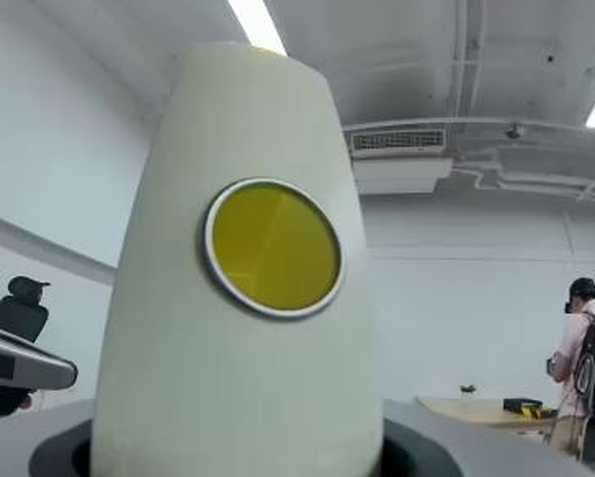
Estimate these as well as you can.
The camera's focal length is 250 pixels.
please estimate depth for the spot at (419,255)
A rough figure will do.
Depth: 9ft.

what is distance of the spot at (90,394) to the camera
A rough figure will do.
Depth: 5ft.

What's the range from the camera to the spot at (61,288)? A rough figure will do.
4ft or so.

Judging from the image, how far is the spot at (419,255) from the spot at (115,175)? A rough figure will do.
Close to 10ft.

Quick one: the spot at (90,167) nearer the lens than the spot at (458,350)? Answer yes or no.
yes

the depth at the spot at (129,177)? A rough figure will do.
Maybe 6ft.

does the camera sit more than 3ft from the spot at (115,175)
Answer yes or no.
yes

